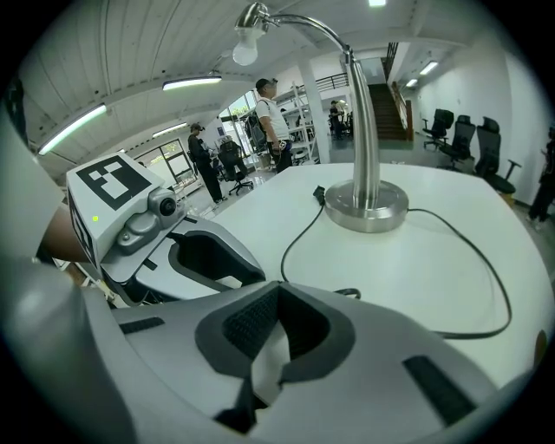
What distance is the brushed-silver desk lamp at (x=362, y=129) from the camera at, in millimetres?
Roughly 146 mm.
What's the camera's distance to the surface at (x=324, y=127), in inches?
97.9 in, roughly.
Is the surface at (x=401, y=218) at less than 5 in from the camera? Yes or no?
No
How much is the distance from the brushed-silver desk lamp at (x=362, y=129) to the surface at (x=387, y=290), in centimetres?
Best guess: 20.7 cm.
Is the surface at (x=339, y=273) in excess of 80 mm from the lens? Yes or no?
Yes
